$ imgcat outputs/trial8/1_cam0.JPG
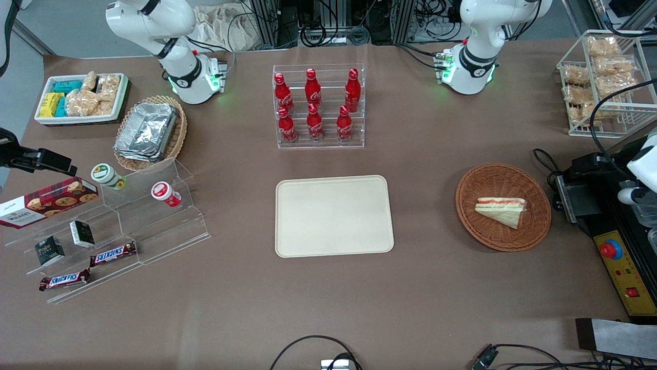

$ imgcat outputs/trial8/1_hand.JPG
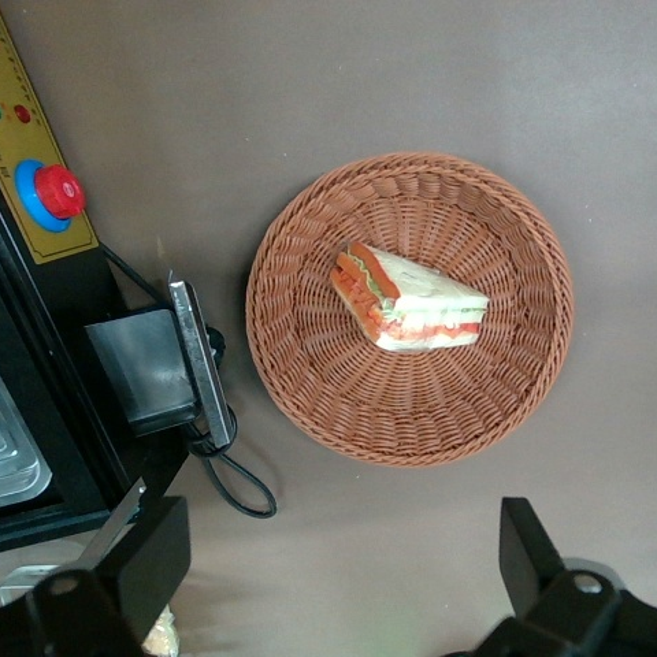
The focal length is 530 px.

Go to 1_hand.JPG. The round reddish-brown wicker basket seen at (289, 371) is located 0.358 metres from the end effector's fingertips.
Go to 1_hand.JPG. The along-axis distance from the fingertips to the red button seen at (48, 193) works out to 0.267 metres.
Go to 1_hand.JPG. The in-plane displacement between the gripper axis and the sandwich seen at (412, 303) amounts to 0.032 metres to the right and 0.037 metres up.
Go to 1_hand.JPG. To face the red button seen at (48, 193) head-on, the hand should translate 0.248 metres to the left and 0.119 metres up.
